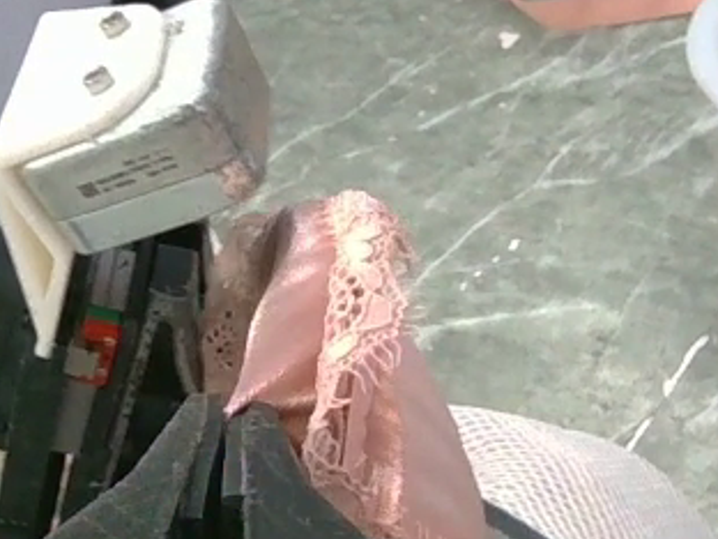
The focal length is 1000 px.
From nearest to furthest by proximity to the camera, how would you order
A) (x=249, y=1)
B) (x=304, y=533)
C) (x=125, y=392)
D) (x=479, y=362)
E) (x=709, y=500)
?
(x=304, y=533) → (x=125, y=392) → (x=709, y=500) → (x=479, y=362) → (x=249, y=1)

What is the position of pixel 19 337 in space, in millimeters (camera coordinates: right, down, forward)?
(-79, 16, 226)

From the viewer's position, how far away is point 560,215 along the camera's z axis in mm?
482

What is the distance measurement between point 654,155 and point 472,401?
14.3 centimetres

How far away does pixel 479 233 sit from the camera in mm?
496

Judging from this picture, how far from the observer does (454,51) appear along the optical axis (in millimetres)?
571

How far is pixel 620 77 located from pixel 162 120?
1.254ft

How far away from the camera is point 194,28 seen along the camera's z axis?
0.183 m

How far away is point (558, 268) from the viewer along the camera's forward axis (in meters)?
0.467

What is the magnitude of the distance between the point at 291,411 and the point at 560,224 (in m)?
0.354

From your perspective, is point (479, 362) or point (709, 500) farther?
point (479, 362)

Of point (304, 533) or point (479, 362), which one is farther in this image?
point (479, 362)

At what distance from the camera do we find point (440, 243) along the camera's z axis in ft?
1.654

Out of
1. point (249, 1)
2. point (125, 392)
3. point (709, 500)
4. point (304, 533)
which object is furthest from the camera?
point (249, 1)

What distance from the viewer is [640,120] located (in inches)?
19.31

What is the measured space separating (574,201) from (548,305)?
56 millimetres

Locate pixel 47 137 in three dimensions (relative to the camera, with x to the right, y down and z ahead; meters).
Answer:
(-0.055, -0.023, 0.172)

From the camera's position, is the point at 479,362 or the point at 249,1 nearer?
the point at 479,362

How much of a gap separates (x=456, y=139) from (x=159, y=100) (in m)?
0.375

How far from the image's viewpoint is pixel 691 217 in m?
0.452

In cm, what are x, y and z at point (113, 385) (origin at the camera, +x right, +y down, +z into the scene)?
(-5.4, 2.6, 21.6)

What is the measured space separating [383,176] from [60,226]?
367 millimetres

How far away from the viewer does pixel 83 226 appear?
186 mm
